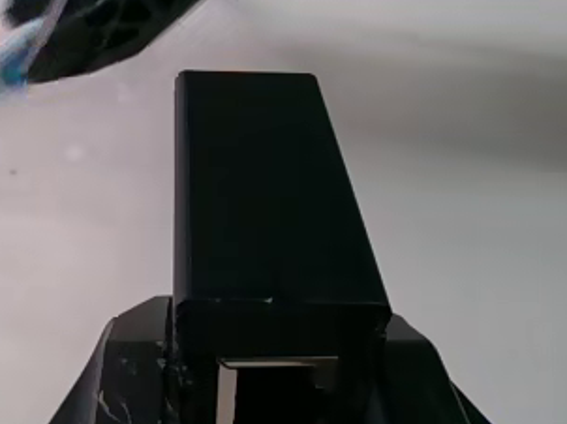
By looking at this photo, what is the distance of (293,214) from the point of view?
8.6 cm

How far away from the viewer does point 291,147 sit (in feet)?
0.320

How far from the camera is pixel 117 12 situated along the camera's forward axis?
170 millimetres

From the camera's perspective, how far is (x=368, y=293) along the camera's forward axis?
7.6 centimetres

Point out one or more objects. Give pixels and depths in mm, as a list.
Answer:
- box [261, 351]: 75 mm

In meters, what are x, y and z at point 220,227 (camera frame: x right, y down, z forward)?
(-0.007, 0.002, 0.083)

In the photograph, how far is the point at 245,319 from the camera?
0.241 feet

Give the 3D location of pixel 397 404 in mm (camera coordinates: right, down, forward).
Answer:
(11, 19, 74)

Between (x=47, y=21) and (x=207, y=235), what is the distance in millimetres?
119

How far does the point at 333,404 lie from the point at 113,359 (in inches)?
0.93

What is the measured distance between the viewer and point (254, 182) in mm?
91

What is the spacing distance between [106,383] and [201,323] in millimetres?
11

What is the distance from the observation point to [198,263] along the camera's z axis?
0.077 metres

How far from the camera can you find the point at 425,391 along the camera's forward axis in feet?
0.249
